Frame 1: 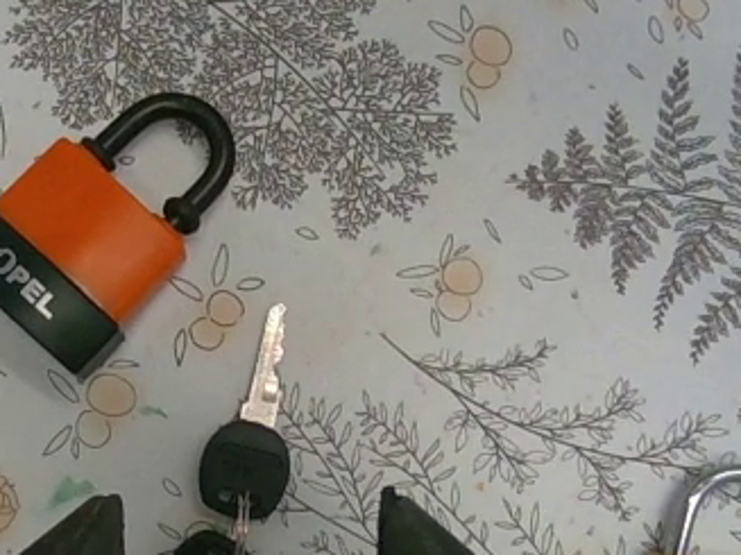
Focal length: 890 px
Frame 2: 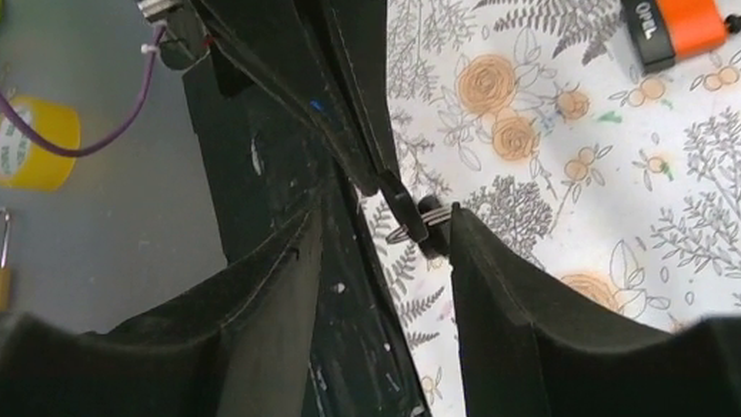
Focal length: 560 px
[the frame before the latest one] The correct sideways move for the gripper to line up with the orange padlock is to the left.
